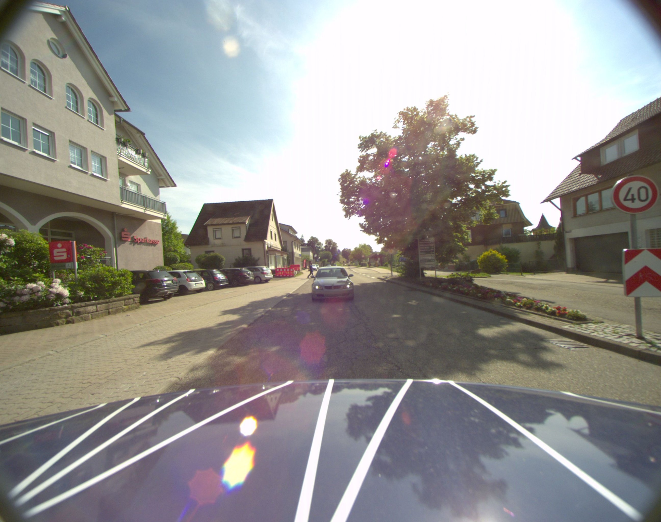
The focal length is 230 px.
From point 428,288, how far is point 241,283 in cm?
1374

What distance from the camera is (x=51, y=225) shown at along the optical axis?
13.4 m

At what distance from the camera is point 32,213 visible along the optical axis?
35.2 feet

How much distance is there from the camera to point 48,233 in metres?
13.2

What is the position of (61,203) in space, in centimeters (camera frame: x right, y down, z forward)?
(-1390, -309, 1193)

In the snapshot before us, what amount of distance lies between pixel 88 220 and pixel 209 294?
25.2 ft

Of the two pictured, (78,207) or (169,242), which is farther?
(169,242)

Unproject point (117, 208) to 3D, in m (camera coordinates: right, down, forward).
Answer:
(-12.44, -3.23, 13.51)

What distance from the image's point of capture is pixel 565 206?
661 inches

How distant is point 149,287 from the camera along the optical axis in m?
10.6

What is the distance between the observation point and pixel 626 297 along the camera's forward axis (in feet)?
12.0

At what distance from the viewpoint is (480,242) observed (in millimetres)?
39303

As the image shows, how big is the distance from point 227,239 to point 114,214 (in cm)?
1340

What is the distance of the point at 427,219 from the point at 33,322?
1607 cm

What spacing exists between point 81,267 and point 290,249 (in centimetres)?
3524

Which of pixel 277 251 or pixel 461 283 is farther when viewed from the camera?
pixel 277 251

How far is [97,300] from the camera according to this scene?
7.95m

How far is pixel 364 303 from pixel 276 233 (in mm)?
27328

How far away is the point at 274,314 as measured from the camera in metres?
8.07

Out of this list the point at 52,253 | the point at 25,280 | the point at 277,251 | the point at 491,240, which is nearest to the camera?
the point at 25,280

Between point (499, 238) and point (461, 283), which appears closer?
point (461, 283)

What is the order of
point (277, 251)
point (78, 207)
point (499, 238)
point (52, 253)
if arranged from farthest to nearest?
point (499, 238), point (277, 251), point (78, 207), point (52, 253)

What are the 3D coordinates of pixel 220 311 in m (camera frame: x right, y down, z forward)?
(-4.38, 1.89, 9.16)
